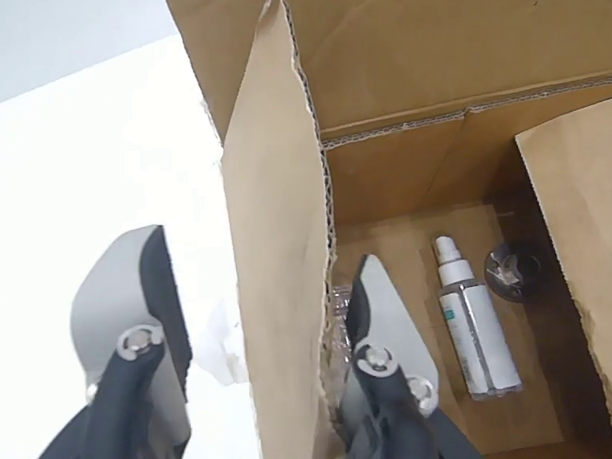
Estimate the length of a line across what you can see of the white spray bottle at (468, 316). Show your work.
True size ≈ 3.8 cm
Edge pixels: (446, 324), (494, 308)
Size in the image = √((494 - 446)² + (324 - 308)²) = 51 px
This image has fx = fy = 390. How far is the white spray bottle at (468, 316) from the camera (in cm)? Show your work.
Distance from the camera = focal length · true size / size in the image = 390 · 3.8 / 51 = 29.1 cm
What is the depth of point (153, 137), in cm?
43.7
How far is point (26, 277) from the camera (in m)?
0.425
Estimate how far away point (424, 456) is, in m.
0.071
